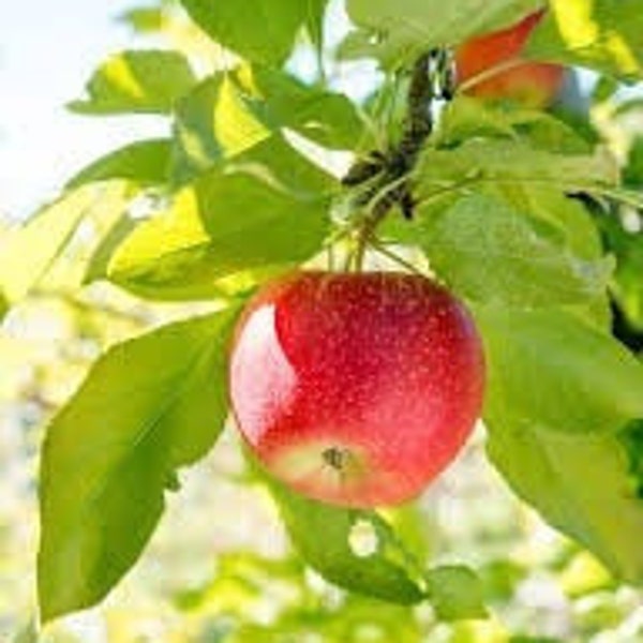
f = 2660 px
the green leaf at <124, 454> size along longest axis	115 millimetres.
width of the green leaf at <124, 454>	44 millimetres.
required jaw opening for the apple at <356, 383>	74 millimetres.
